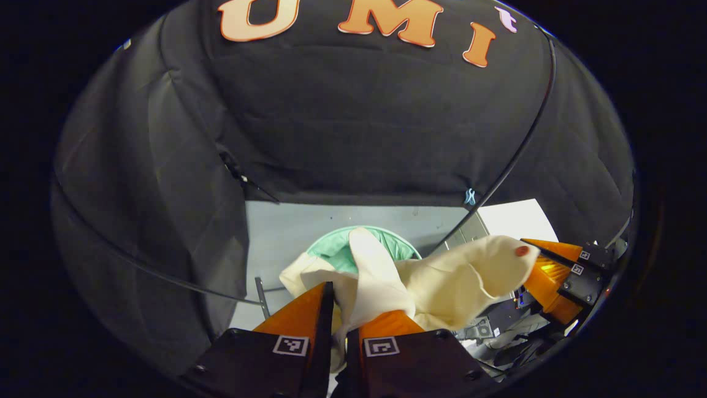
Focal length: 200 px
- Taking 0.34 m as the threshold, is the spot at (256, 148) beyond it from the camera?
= Yes.
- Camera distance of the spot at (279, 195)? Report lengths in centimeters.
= 106.5
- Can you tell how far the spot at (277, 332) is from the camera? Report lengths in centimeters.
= 7.2
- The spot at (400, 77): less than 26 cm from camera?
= No.
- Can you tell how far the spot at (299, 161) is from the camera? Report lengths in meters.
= 0.856
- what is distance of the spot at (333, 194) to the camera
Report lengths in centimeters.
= 106.3
